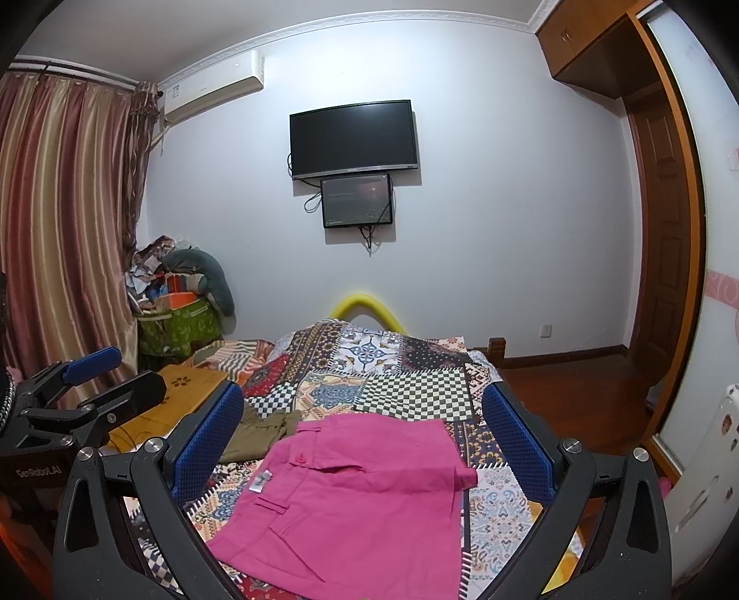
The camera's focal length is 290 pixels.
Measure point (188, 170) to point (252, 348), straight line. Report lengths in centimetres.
149.9 centimetres
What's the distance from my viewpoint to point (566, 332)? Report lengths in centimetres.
163.0 centimetres
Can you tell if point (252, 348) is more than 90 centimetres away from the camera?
Yes
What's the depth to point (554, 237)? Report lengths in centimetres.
147.6 centimetres
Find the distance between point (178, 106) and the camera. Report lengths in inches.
55.1 inches
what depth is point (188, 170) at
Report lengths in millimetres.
1656 millimetres
